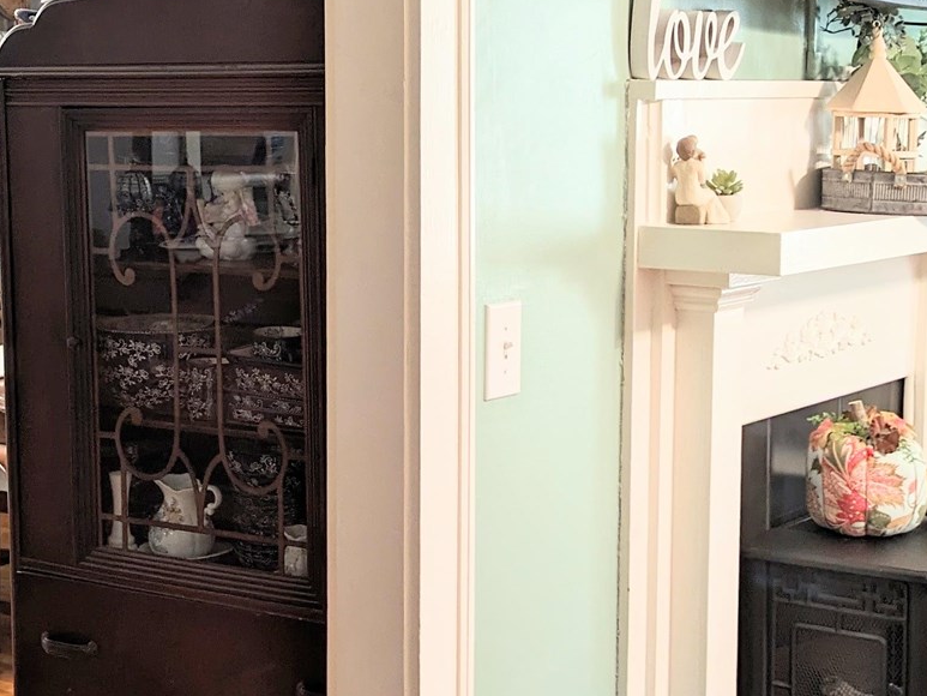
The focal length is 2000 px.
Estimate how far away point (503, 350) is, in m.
2.732
